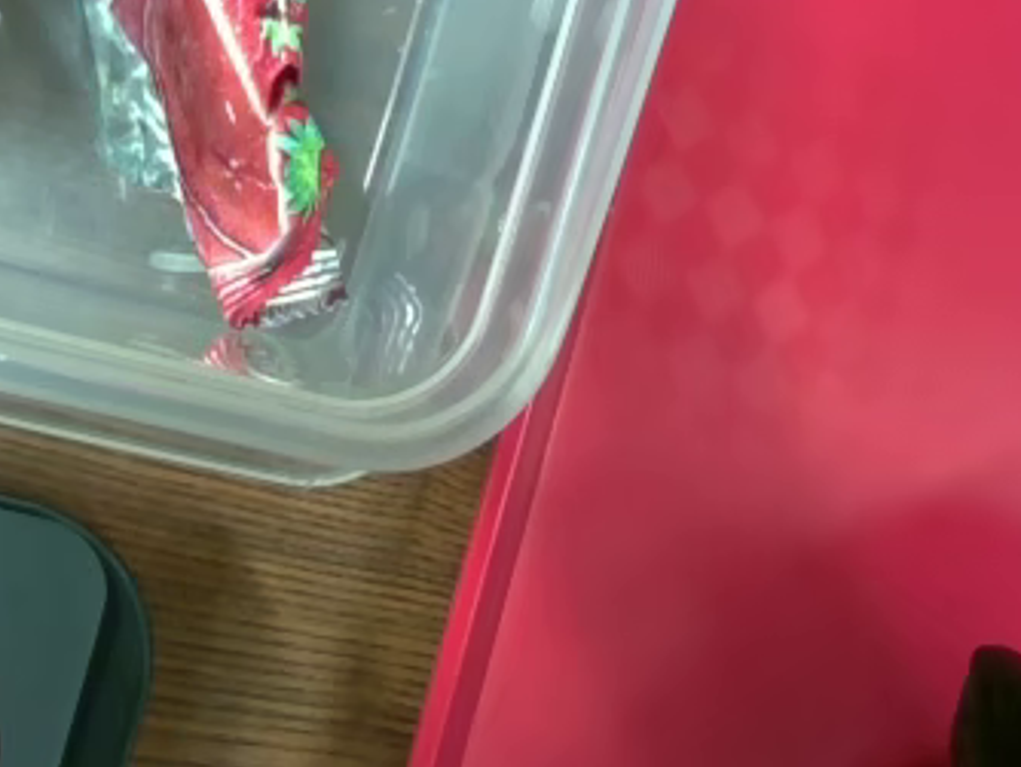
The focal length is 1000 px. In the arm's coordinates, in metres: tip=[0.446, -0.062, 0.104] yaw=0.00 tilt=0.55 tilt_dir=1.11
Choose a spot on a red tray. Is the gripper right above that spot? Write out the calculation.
Red tray: pixel (1001, 389)
Where the gripper would land: (328, 527)
Gap right in the picture ~ 0.166 m
Gap up in the picture ~ 0.030 m
Picture right, in the arm's axes = (cos(yaw), sin(yaw)) = (cos(0.00), sin(0.00)) = (1.000, 0.000)
Picture up, in the arm's axes = (-sin(yaw), cos(yaw)) = (0.000, 1.000)
Move = gap right * picture right + gap up * picture up = 0.166 * (1.000, 0.000) + 0.030 * (0.000, 1.000) = (0.166, 0.030) m
Goal = tip + move = (0.446, -0.062) + (0.166, 0.030) = (0.612, -0.032) m
Length of the move = sqrt(0.166**2 + 0.030**2) = 0.169 m
Lined up (within 0.02 m)? 0.169 >= 0.02, so no
